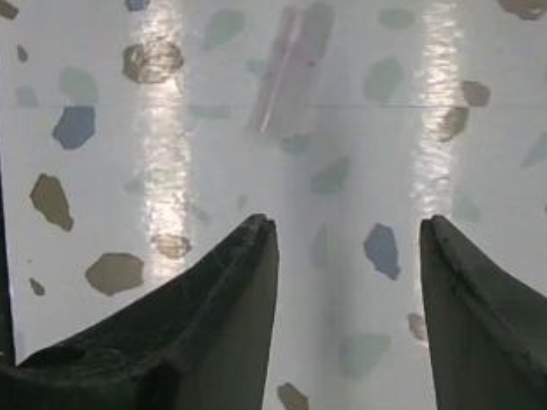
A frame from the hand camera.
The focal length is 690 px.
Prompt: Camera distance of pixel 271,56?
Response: Approximately 0.216 metres.

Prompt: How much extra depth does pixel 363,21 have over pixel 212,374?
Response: Approximately 0.125 metres.

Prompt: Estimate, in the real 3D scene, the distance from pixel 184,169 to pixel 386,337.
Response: Approximately 0.089 metres.

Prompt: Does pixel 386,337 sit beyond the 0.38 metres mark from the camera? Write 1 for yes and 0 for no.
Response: 0

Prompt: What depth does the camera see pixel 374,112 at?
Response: Approximately 0.219 metres.

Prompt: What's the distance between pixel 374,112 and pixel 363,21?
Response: Approximately 0.029 metres.

